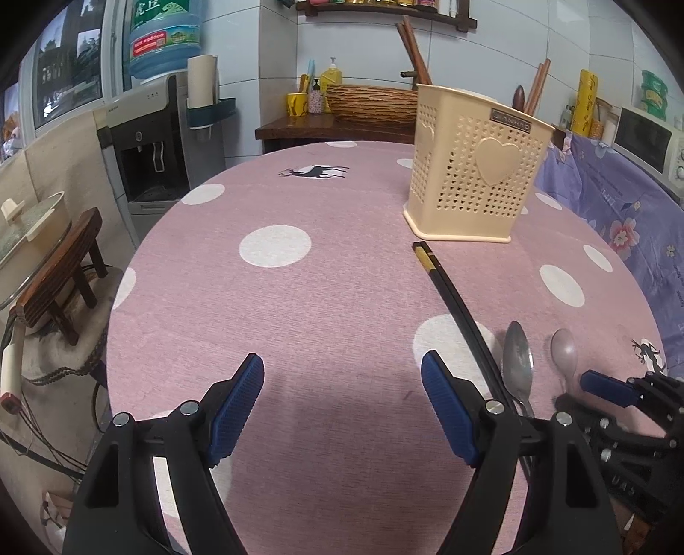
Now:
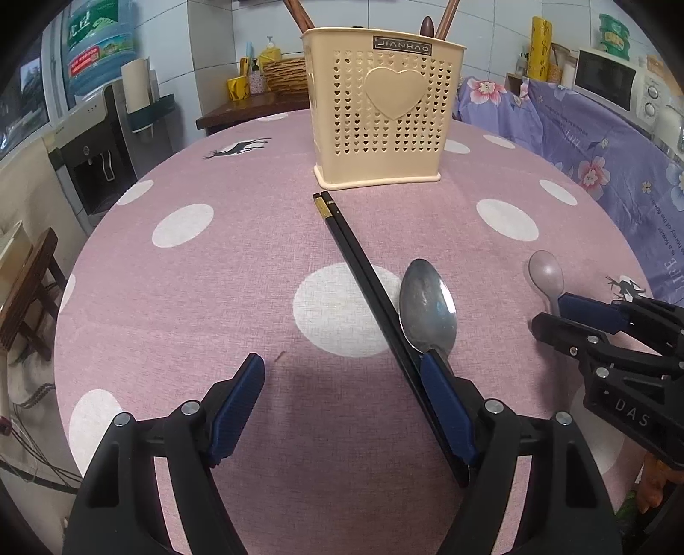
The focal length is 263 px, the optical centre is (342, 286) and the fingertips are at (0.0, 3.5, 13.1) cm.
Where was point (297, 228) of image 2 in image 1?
[403, 274]
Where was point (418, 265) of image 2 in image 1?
[515, 328]
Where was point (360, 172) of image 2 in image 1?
[452, 227]
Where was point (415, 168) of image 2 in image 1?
[494, 230]
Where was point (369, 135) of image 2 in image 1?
[467, 196]
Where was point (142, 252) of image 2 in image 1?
[231, 266]
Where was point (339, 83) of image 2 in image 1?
[456, 146]
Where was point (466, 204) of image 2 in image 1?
[532, 269]
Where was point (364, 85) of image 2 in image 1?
[475, 151]
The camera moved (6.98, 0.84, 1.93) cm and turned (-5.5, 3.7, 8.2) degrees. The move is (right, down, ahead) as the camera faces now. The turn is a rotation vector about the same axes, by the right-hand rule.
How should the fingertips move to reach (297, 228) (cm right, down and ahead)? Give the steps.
In image 1: (403, 274)
Lens distortion: small
Without the rotation = (403, 274) rotated by (5.5, -3.7, -8.2) degrees = (382, 242)
Shift in x = 382 - 297 = 85 px
Pixels from centre = 382 - 342 = 40 px
Depth = (focal length * move right - pixels from centre * move ahead) / shift = (263 * 6.98 - 40 * 1.93) / 85 = (1835.74 - 77.2) / 85 = 1758.54 / 85 = 20.7 cm
Right of the camera: about -3.7 cm
Down from the camera: about -4.7 cm
Offset = (right, down, depth) - fingertips = (-3.7, -4.7, 20.7) - (0.0, 3.5, 13.1) = (-3.7, -8.2, 7.6) cm
Would closing now pinch that exact spot? no
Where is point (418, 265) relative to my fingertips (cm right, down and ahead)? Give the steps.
In image 1: (515, 328)
Lens distortion: too large to triangulate
Estimated depth: about 14.4 cm
Right of the camera = (x - centre x) * depth / focal length = (418 - 342) * 14.4 / 263 = 4.2 cm
Down from the camera = (y - centre y) * depth / focal length = (265 - 286) * 14.4 / 263 = -1.1 cm
Offset = (right, down, depth) - fingertips = (4.2, -1.1, 14.4) - (0.0, 3.5, 13.1) = (4.2, -4.6, 1.3) cm
Would closing now pinch that exact spot? no
